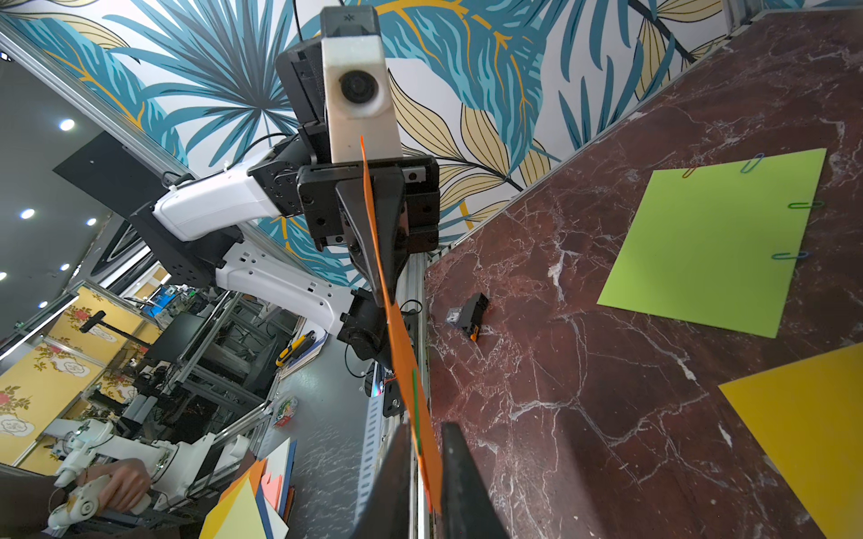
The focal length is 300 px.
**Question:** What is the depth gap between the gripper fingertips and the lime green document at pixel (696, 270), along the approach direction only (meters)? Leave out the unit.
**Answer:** 0.226

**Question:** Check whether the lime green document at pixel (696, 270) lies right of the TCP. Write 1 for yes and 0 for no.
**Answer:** 1

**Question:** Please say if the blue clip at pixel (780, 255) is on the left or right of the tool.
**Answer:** right

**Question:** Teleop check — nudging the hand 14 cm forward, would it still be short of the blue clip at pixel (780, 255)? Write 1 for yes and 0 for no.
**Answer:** 1

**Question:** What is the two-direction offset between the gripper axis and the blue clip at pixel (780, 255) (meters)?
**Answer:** 0.331 to the right, 0.030 down

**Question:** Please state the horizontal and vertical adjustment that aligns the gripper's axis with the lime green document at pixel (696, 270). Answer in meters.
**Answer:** 0.289 to the right, 0.061 down

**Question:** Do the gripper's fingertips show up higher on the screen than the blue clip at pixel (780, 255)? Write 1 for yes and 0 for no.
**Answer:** 0

